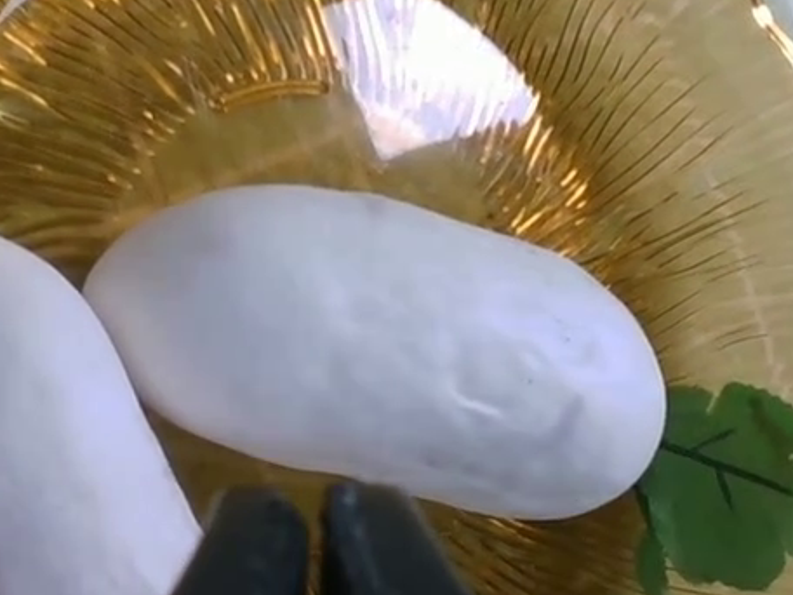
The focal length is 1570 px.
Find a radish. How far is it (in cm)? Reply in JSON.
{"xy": [352, 334], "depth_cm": 28.5}
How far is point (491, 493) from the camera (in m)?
0.31
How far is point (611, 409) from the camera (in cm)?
31.1
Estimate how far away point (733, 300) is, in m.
0.37
